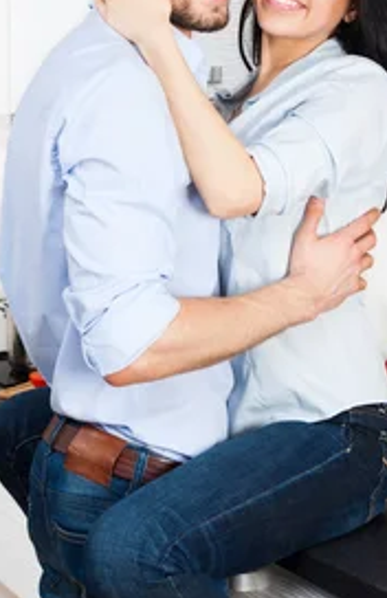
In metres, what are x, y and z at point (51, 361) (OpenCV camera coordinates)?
(-0.18, 0.08, 1.80)

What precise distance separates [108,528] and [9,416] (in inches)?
18.2

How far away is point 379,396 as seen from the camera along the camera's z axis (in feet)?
5.84

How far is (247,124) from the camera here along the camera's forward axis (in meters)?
1.80

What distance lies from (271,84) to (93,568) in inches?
26.1

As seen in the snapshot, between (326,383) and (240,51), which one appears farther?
(240,51)

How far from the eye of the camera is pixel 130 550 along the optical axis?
1.56 meters

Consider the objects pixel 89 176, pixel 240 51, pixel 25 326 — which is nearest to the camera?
pixel 89 176

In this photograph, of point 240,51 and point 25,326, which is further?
point 240,51

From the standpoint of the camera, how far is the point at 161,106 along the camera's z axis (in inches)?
61.0

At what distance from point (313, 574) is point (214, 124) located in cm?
57

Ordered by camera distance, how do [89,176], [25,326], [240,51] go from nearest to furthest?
[89,176] → [25,326] → [240,51]

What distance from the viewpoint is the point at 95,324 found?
151cm

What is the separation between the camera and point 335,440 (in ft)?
5.61

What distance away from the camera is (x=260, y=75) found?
1938mm

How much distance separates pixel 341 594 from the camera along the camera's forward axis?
65.6 inches

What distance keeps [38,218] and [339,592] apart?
0.57 m

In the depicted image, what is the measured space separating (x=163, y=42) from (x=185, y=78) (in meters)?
0.05

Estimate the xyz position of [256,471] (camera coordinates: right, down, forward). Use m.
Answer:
(0.07, 0.20, 1.64)

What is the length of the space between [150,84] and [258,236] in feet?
0.97

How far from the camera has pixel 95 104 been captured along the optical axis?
4.97 ft

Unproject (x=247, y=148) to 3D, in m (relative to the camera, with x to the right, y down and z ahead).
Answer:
(0.06, -0.18, 1.63)
